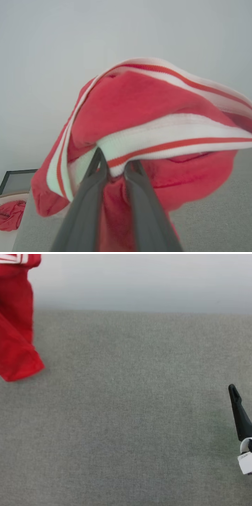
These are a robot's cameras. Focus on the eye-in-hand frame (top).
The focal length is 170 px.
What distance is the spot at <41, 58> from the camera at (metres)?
Depth: 0.388 m.
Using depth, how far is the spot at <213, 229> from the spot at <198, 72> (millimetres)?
They're about 372 mm apart.
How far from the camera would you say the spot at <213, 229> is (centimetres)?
Looks like 33.8 cm.
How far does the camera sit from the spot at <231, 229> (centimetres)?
The spot at <231, 229> sits about 33.5 cm away.
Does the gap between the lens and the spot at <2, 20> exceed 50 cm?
no
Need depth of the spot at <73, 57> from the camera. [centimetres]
Somewhere near 39.6 cm.
